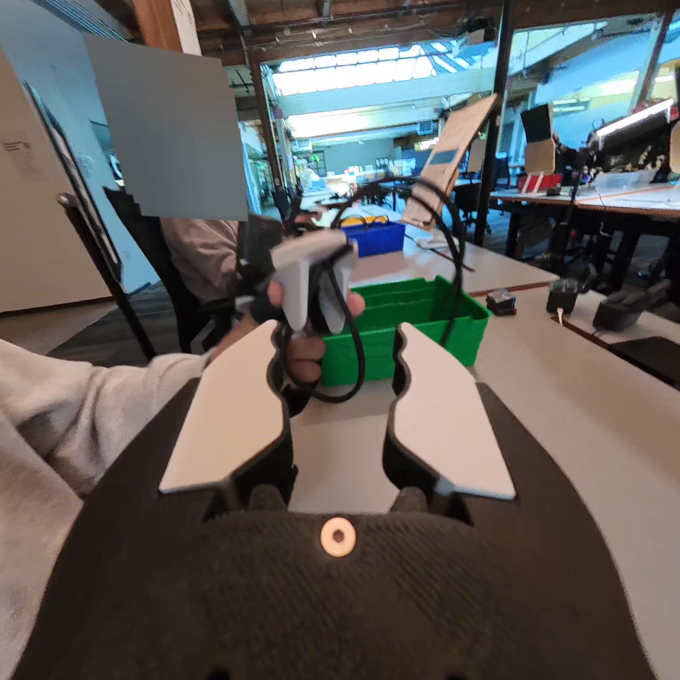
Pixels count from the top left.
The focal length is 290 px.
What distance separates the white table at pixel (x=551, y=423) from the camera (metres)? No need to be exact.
0.38 metres from the camera.
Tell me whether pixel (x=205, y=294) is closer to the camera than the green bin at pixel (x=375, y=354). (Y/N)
N.
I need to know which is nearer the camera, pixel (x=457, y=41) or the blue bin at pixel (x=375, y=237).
The blue bin at pixel (x=375, y=237) is closer to the camera.
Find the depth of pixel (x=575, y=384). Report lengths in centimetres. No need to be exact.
Maybe 43 centimetres.
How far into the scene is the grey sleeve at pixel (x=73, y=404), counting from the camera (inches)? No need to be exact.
12 inches or so.
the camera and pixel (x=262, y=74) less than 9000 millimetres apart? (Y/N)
Y.
